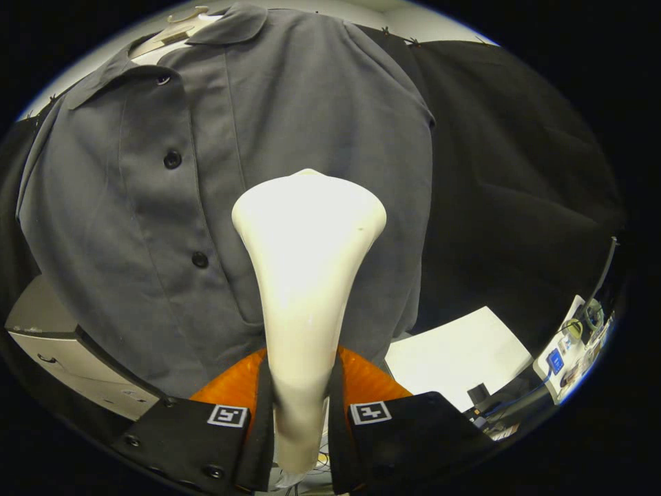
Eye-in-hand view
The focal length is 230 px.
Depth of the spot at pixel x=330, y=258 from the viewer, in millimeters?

122 mm.

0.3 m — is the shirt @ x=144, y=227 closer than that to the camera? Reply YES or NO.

YES.

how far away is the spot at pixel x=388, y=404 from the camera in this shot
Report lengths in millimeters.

63 mm.

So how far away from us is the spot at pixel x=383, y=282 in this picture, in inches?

9.2 in.

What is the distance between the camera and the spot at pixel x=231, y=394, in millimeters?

72 mm.

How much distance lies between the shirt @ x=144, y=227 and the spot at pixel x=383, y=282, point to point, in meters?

0.244 m.

